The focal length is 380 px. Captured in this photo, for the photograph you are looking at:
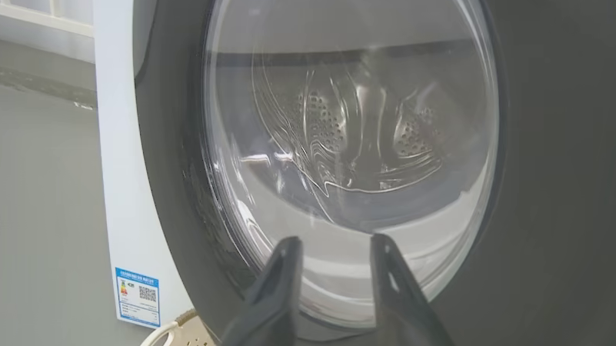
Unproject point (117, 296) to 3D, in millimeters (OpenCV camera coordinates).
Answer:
(-279, 183, 580)

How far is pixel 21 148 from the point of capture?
3.295ft

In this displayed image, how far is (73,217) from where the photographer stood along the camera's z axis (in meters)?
0.819

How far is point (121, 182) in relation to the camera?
48.9 cm

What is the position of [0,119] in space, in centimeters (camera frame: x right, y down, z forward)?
(-82.7, -14.4, 108.3)

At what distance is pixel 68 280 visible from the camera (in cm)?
67.5

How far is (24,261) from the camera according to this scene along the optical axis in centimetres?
69.5

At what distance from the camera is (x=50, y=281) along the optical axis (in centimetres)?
66.8

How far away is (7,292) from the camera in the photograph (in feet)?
2.074

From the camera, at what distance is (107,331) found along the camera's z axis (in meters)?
0.603

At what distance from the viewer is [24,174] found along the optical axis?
92.1 cm
